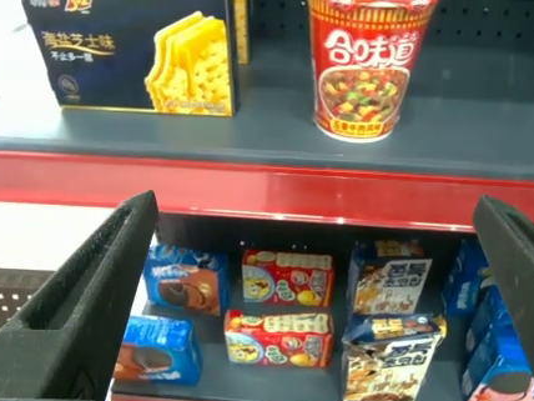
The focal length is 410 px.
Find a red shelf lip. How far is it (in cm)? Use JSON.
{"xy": [206, 188], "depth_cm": 30.8}
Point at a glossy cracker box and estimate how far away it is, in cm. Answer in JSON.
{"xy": [137, 54], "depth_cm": 32.1}
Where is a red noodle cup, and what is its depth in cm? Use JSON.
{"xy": [367, 31], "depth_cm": 26.3}
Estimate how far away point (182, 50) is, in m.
0.317
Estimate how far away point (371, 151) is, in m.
0.315
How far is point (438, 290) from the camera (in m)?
0.721
